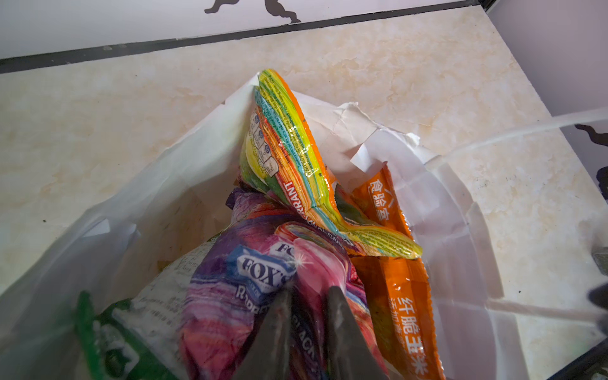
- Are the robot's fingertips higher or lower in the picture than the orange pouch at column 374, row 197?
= lower
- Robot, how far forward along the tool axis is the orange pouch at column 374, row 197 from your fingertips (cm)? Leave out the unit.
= 6.8
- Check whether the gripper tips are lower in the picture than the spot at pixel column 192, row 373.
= no
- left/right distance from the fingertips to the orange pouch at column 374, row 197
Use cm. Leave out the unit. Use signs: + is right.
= 4.9
